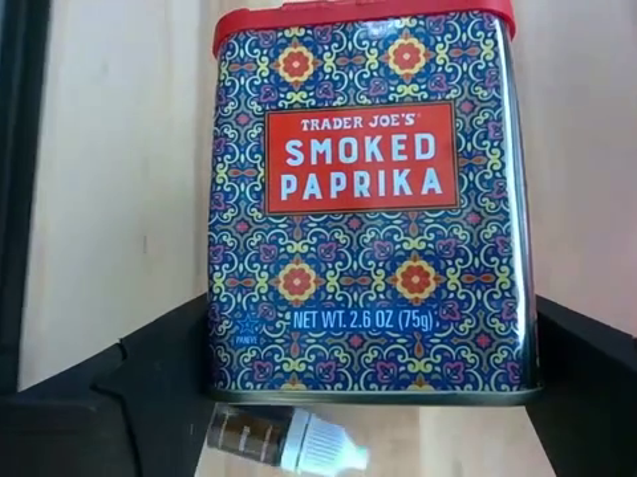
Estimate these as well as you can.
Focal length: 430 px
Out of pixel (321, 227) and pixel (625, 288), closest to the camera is pixel (321, 227).
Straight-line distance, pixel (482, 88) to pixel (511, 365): 5.1 cm.
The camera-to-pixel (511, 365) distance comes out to 7.3 cm.
